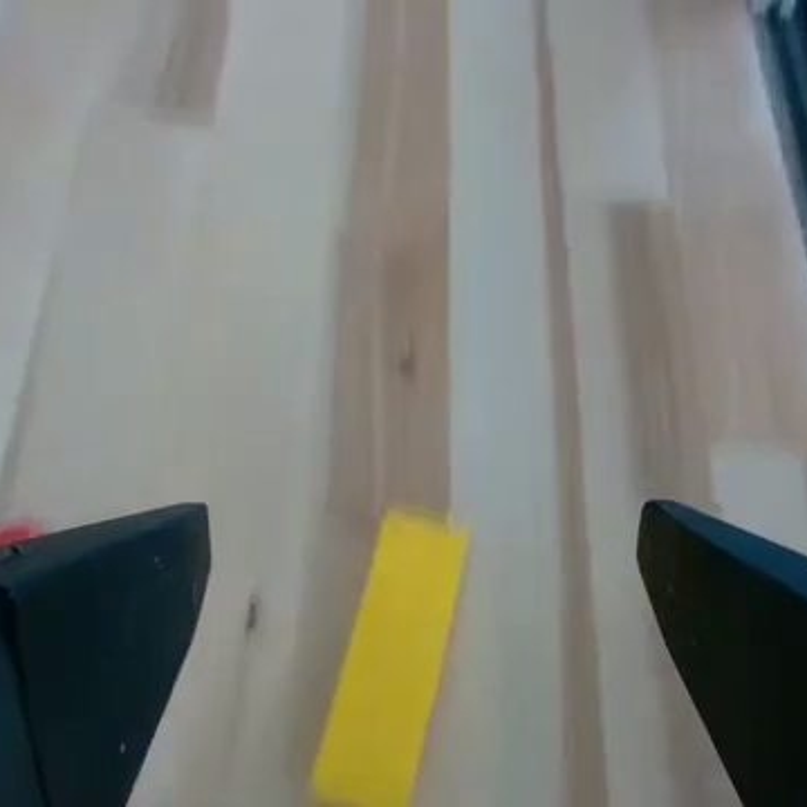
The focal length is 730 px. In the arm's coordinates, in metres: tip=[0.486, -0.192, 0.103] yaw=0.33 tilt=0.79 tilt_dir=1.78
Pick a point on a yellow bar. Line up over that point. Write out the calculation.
Yellow bar: pixel (395, 657)
Where the gripper would land: (359, 625)
Offset right in the picture ≈ 0.010 m
Offset up in the picture ≈ -0.009 m
Picture right, in the arm's axes = (cos(yaw), sin(yaw)) = (cos(0.33), sin(0.33)) = (0.946, 0.324)
Picture up, in the arm's axes = (-sin(yaw), cos(yaw)) = (-0.324, 0.946)
Move = offset right * picture right + offset up * picture up = 0.010 * (0.946, 0.324) + (-0.009) * (-0.324, 0.946) = (0.012, -0.005) m
Goal = tip + move = (0.486, -0.192) + (0.012, -0.005) = (0.498, -0.197) m
Distance to move = sqrt(0.012^2 + (-0.005)^2) = 0.013 m
Already lined up (within 0.02 m)? 0.013 < 0.02, so yes
